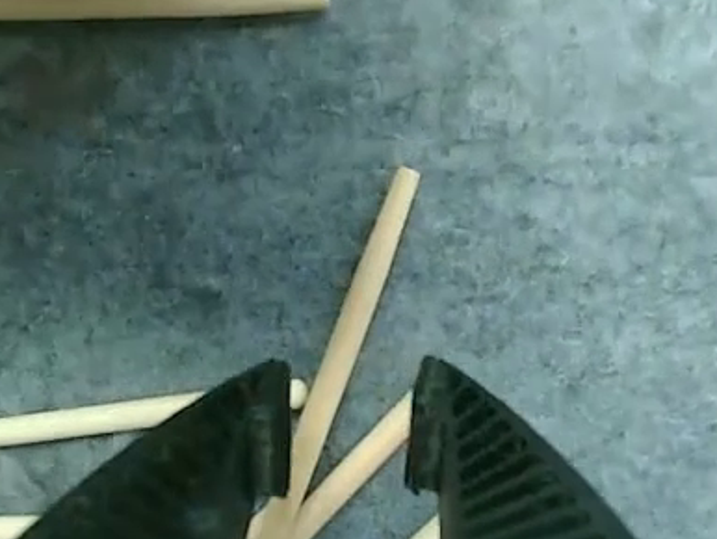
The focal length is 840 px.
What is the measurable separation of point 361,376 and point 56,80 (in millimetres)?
83

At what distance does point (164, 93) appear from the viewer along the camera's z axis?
161 millimetres

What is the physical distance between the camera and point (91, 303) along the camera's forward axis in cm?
16.5

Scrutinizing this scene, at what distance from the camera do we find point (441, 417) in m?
0.117

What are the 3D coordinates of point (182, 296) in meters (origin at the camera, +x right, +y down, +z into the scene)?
(-0.034, 0.005, 0.163)

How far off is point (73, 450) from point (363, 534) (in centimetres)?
5.9

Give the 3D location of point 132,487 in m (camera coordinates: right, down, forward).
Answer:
(-0.027, 0.026, 0.099)

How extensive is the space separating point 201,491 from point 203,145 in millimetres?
79

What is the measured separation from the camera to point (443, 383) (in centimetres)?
12.6

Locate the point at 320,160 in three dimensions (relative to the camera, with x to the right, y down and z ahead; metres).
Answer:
(-0.007, -0.021, 0.159)

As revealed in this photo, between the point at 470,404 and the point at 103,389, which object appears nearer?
the point at 470,404

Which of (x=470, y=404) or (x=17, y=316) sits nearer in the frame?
(x=470, y=404)

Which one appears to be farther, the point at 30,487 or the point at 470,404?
the point at 30,487

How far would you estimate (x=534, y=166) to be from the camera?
0.157 meters

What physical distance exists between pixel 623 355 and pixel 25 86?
126 mm

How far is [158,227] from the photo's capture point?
6.38 inches

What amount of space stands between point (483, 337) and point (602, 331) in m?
0.022

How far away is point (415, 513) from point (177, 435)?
0.067m

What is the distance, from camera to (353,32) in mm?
158

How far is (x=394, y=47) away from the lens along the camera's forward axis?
0.157m

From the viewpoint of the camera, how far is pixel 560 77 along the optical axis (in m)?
0.155
